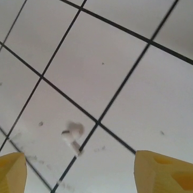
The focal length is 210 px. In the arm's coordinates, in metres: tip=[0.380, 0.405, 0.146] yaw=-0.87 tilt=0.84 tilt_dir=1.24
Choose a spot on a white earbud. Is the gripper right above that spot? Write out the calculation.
White earbud: pixel (74, 133)
Going straight down, the gripper lands at: (146, 146)
Offset right in the image ≈ -0.079 m
Offset up in the image ≈ 0.014 m
Image right, in the arm's axes = (cos(yaw), sin(yaw)) = (cos(-0.87), sin(-0.87)) = (0.645, -0.764)
Image up, in the arm's axes = (-sin(yaw), cos(yaw)) = (0.764, 0.645)
Move = offset right × image right + offset up × image up = -0.079 × (0.645, -0.764) + 0.014 × (0.764, 0.645) = (-0.040, 0.069) m
Target = tip + move = (0.380, 0.405) + (-0.040, 0.069) = (0.340, 0.474) m
Distance to move = √((-0.040)² + 0.069²) = 0.080 m
Lined up (within 0.02 m)? 0.080 ≥ 0.02, so no
